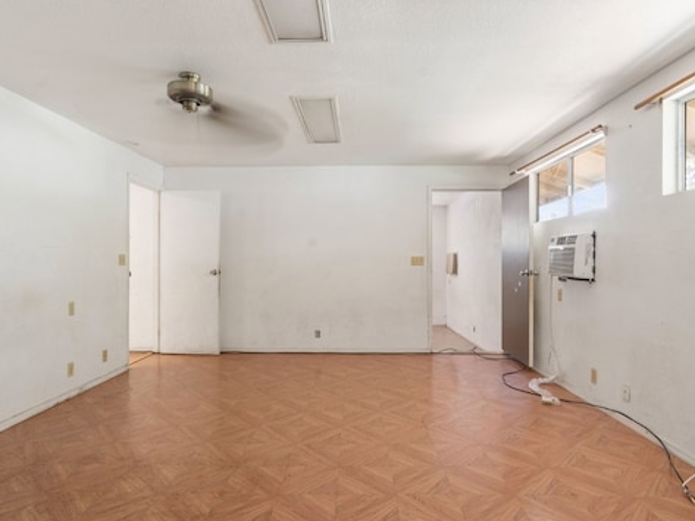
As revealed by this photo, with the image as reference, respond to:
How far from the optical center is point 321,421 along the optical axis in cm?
262

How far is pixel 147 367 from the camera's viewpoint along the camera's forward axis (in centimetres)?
400

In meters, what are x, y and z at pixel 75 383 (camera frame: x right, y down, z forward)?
(-2.39, 1.09, 3.16)

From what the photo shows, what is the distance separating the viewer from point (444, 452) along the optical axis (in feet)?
7.12

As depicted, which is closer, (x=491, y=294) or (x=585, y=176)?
(x=585, y=176)

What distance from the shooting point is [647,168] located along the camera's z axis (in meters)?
2.32

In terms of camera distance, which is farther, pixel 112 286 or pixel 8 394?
pixel 112 286

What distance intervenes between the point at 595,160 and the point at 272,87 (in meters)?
2.71

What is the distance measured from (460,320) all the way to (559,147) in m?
3.43

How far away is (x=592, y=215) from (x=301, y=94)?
8.20ft

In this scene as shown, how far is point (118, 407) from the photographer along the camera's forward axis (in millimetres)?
2909

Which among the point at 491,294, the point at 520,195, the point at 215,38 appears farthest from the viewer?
the point at 491,294

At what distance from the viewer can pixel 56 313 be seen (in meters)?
2.97

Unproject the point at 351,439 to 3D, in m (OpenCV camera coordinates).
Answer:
(0.03, 1.19, 2.35)

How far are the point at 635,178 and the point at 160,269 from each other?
192 inches

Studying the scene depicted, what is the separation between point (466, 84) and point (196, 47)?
1739 mm

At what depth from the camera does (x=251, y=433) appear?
245 cm

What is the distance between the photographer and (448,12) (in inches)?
68.7

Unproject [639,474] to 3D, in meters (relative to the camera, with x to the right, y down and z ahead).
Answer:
(1.61, 1.18, 1.92)

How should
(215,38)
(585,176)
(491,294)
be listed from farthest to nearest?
(491,294) > (585,176) > (215,38)

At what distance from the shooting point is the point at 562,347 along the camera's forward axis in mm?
3290

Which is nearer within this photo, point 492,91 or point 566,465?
point 566,465

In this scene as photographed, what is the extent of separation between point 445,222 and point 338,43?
17.0 ft
